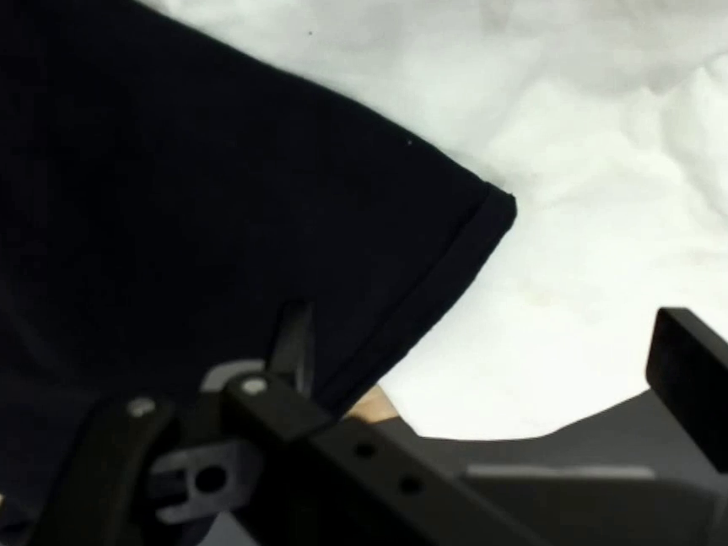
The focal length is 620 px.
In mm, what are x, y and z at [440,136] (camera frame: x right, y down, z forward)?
(31, -55, 245)

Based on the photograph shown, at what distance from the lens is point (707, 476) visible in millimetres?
408

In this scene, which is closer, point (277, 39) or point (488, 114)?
point (277, 39)

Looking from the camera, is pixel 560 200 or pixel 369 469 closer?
pixel 369 469

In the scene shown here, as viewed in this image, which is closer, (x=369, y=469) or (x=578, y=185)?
(x=369, y=469)

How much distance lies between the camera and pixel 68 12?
0.19m

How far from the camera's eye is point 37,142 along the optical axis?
0.22 metres

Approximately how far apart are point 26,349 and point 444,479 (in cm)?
23.3

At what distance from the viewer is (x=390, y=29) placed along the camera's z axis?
215 millimetres

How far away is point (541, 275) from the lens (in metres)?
0.29

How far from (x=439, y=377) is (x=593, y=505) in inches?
9.23

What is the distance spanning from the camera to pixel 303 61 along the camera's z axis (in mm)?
215

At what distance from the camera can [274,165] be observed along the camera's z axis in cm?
23.1

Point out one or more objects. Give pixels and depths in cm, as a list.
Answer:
- black shirt (168, 194): 23.0 cm
- white cloth (581, 288): 30.1 cm

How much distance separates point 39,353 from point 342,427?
0.668ft

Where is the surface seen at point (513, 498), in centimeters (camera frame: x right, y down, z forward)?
(2.1, 3.2, 8.8)

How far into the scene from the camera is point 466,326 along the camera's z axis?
0.999 ft

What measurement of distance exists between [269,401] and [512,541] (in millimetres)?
52
